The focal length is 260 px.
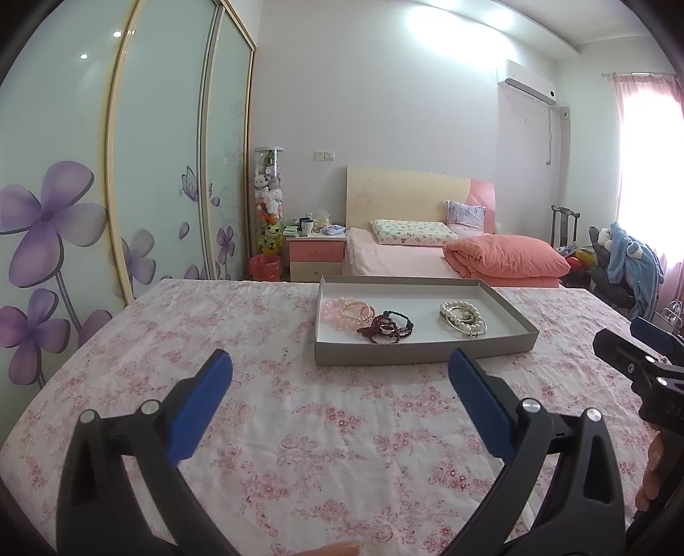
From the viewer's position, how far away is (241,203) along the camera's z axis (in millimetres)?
2062

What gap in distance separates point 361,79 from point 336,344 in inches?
95.48

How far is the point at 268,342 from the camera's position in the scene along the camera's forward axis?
1.118ft

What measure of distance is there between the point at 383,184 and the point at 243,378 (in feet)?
7.090

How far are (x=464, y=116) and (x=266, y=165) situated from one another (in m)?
1.923

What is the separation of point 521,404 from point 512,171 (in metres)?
3.004

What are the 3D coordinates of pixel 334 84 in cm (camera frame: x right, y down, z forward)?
(-6.0, -172.2, 185.7)

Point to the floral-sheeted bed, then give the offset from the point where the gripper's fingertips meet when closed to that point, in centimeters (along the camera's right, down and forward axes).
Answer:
[299, 427], offset (-3.9, 10.5, 8.6)

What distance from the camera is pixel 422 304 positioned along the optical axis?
453mm

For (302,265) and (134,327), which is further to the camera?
(302,265)

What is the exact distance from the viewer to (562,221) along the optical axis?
1.927m

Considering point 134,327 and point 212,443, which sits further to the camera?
point 134,327

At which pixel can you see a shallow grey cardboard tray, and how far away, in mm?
[421, 353], 298 mm

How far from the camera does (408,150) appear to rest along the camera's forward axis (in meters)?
2.116

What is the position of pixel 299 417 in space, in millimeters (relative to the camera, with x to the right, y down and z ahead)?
(-41, 134, 228)

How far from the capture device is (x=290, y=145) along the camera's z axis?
205.9cm

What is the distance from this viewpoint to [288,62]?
1739mm

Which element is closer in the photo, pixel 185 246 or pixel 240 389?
pixel 240 389

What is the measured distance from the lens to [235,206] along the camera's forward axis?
1.928 meters
